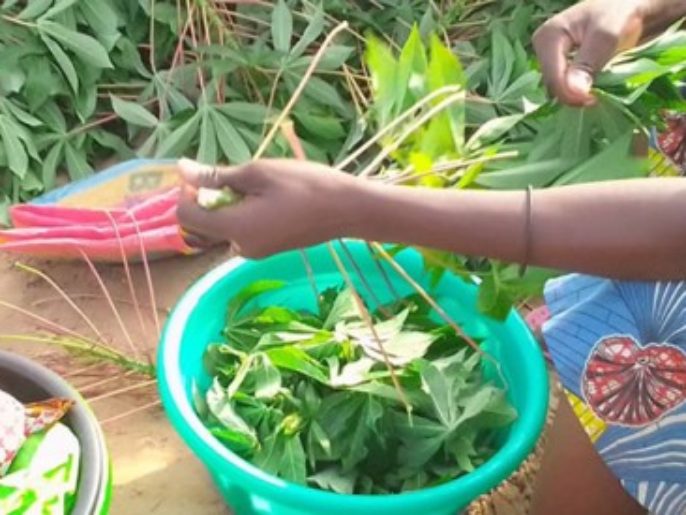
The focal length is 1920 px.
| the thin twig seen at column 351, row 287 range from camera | 167 centimeters |
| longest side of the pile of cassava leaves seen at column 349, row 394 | 29 centimeters |
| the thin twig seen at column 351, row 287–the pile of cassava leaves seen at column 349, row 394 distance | 16 centimeters |
